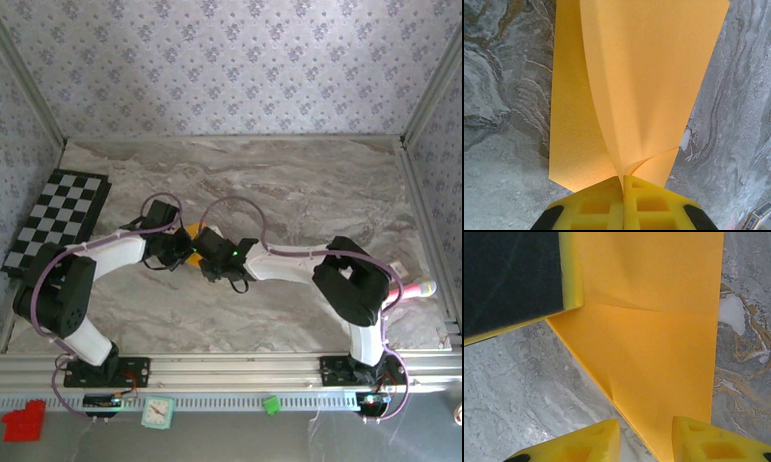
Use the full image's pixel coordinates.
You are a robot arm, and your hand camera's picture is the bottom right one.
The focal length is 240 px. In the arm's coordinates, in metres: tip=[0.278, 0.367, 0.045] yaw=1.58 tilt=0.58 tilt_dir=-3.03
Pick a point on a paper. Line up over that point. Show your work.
Paper: at (656, 316)
Where the gripper would land: (650, 417)
Gap right in the picture ≈ 0.004 m
Gap up in the picture ≈ 0.052 m
Picture right, in the arm's axes = (cos(yaw), sin(yaw)) = (cos(1.58), sin(1.58)) = (-0.009, 1.000)
Picture up, in the arm's axes = (-sin(yaw), cos(yaw)) = (-1.000, -0.009)
Move = gap right × picture right + gap up × picture up = 0.004 × (-0.009, 1.000) + 0.052 × (-1.000, -0.009) = (-0.052, 0.004) m
Goal = tip + move = (0.278, 0.367) + (-0.052, 0.004) = (0.226, 0.371) m
Length of the move = √((-0.052)² + 0.004²) = 0.052 m
Lined up before moving (within 0.02 m)? 0.052 ≥ 0.02, so no
